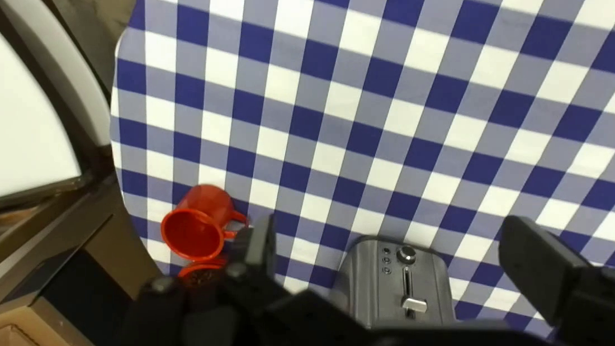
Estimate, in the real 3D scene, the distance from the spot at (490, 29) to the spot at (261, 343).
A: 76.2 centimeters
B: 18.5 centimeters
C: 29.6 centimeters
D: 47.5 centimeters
D
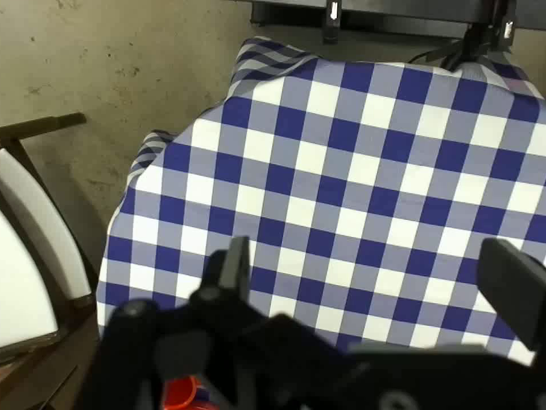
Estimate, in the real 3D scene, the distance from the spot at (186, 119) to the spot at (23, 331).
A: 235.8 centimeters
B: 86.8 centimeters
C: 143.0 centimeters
B
